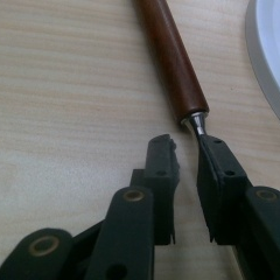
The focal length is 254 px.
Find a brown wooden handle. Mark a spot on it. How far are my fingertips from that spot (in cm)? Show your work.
Where the fingertips would meet: pixel (182, 156), depth ~ 11.4 cm
Brown wooden handle: pixel (173, 64), depth ~ 12.6 cm
Forward = object depth - fingertip depth = 12.6 - 11.4 = 1.2 cm
Right of the fingertips ~ -0.3 cm
Down from the fingertips ~ -4.5 cm
Total distance = sqrt(forward**2 + right**2 + down**2) = sqrt(1.2**2 + (-0.3)**2 + (-4.5)**2) = 4.7 cm
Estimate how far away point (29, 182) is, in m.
0.114
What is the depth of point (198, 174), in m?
0.098
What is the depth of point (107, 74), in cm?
14.0
